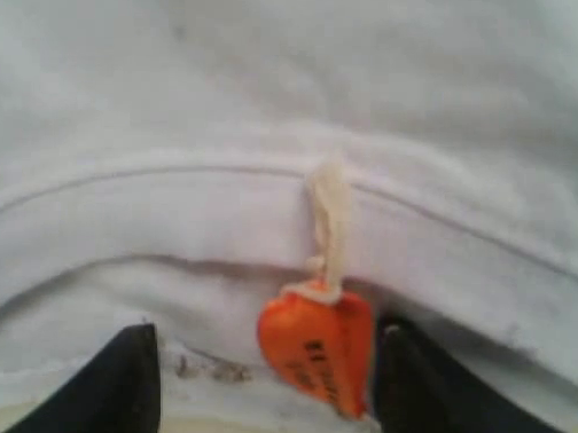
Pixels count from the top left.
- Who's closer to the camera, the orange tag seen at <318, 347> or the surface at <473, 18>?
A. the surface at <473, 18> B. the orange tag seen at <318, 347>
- A. the surface at <473, 18>
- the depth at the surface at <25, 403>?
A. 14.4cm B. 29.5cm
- A. 14.4cm
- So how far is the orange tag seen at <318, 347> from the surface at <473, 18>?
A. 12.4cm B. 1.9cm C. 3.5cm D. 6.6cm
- D. 6.6cm
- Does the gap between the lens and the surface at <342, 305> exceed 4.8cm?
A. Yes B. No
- A. Yes
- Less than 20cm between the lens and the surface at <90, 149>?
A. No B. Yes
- B. Yes
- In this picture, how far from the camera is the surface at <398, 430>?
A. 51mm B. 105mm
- B. 105mm
